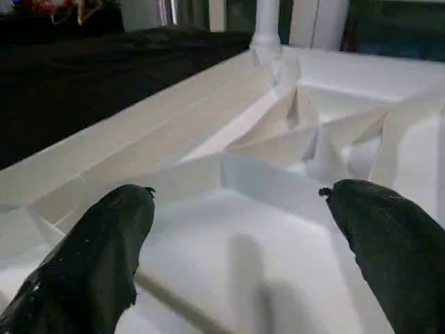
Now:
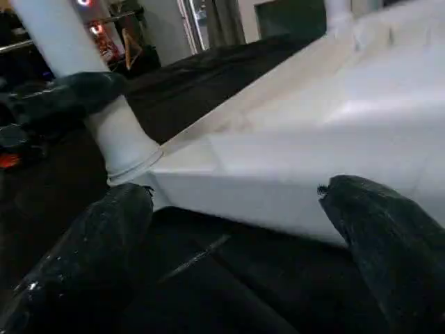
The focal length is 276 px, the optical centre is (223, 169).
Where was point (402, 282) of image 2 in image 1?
on the gripper
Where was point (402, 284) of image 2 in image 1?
on the gripper
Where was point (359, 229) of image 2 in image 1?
on the gripper
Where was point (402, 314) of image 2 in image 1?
on the gripper
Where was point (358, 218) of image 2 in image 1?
on the gripper
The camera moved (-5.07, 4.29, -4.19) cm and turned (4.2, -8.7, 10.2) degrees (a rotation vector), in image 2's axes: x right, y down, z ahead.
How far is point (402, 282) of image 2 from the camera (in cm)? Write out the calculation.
In image 1: it moves with the camera, so can't triangulate
Estimated depth ≈ 6.7 cm
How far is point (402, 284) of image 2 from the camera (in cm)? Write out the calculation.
In image 1: it moves with the camera, so can't triangulate
Estimated depth ≈ 6.7 cm
